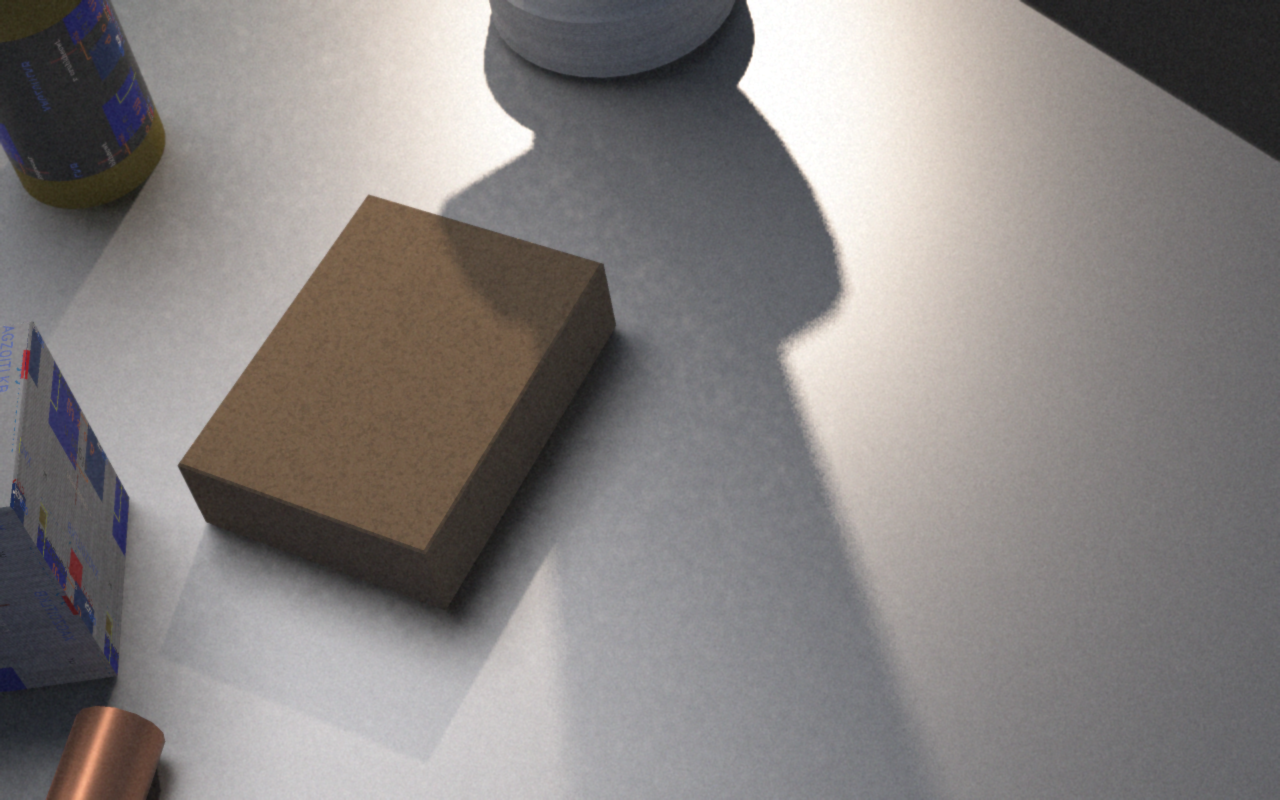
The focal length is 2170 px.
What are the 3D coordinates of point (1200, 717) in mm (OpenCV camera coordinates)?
(159, 90, 616)

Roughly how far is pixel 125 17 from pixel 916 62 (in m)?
0.310

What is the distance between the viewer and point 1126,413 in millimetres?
682

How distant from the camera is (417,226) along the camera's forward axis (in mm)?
720

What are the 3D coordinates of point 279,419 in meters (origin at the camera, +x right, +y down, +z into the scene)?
(-0.113, 0.006, 0.678)

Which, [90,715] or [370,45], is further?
[370,45]

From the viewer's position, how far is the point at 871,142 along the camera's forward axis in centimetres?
76.4

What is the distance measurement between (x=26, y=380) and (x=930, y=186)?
0.311 m

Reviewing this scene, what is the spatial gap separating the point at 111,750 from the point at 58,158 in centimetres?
24.3

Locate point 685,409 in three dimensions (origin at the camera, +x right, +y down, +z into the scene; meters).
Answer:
(0.015, 0.003, 0.703)

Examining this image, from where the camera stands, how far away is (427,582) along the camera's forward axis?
2.155 ft

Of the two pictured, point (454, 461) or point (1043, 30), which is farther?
point (1043, 30)

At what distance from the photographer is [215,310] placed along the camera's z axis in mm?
753

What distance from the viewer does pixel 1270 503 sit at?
2.151ft

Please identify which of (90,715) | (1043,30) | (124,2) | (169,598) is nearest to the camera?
(90,715)

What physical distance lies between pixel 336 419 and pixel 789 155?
195 mm

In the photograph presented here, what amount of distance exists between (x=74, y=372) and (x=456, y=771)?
21.4 cm

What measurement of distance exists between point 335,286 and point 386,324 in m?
0.025

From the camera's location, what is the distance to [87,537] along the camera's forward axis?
65.7 centimetres

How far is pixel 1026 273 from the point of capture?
2.363 feet

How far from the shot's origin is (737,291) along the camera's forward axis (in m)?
0.730

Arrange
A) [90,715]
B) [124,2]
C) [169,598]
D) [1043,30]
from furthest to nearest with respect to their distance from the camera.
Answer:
[124,2] → [1043,30] → [169,598] → [90,715]

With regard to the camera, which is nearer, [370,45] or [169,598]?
[169,598]
